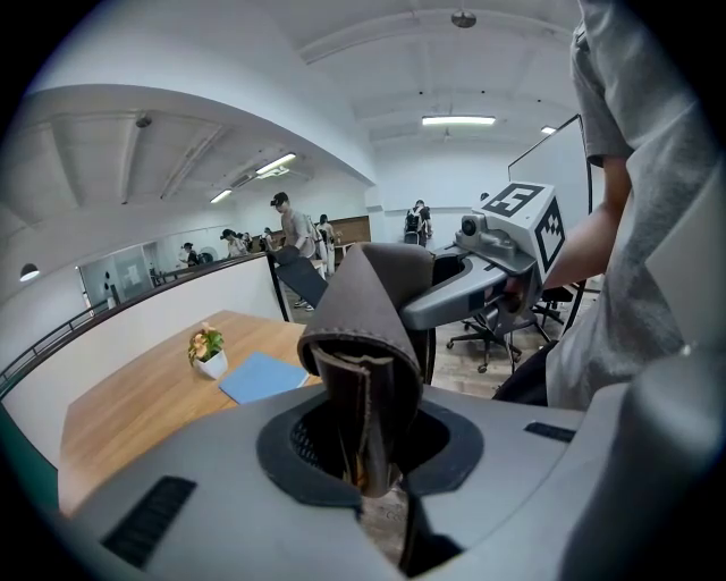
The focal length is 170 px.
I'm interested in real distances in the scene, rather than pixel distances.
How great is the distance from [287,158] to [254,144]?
993 mm

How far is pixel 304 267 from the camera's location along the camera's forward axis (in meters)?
1.44

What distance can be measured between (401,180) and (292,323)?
413.8 centimetres

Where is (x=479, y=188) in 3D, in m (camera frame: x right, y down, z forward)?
(2.605, -2.276, 3.079)

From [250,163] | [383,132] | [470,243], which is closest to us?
[470,243]

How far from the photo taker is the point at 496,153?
2.65 meters

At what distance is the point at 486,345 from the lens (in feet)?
4.08

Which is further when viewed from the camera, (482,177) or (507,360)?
(482,177)

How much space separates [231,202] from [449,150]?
7149mm

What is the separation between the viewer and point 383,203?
387.0 cm

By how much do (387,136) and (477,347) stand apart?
447.7 cm

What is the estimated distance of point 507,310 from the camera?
0.488 feet

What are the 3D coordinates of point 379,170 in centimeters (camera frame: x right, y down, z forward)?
(39.3, -287.4, 362.0)

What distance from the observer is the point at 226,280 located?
899mm

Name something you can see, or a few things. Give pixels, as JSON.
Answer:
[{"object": "strap", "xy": [366, 375]}]

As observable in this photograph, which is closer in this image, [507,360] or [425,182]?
[507,360]

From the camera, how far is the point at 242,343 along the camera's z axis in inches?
21.18

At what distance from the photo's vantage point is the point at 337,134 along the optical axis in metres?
2.01
